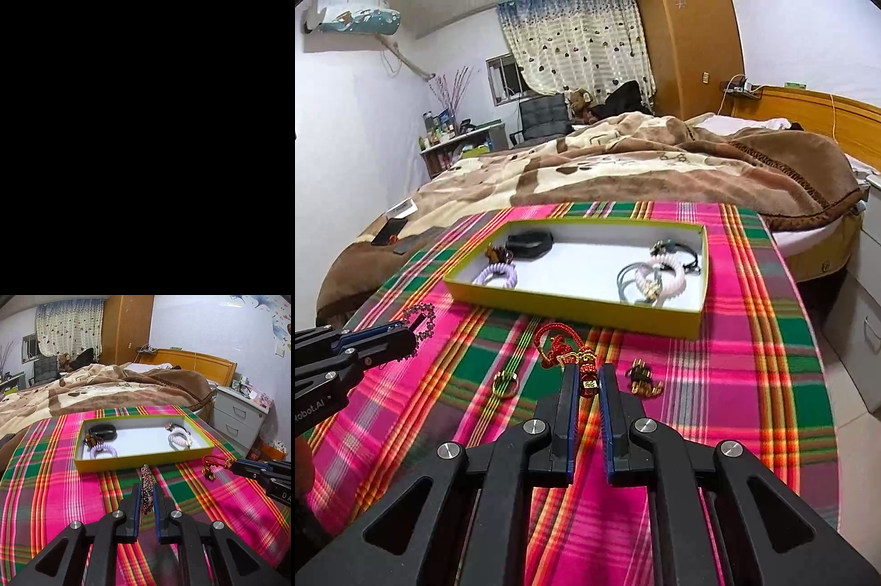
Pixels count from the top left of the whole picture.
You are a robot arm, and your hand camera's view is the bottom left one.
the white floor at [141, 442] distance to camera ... 0.317 metres
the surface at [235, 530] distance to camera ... 0.147 metres
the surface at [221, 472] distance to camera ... 0.257 metres
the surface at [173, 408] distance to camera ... 0.521 metres
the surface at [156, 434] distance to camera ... 0.350 metres
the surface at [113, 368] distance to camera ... 1.280 metres
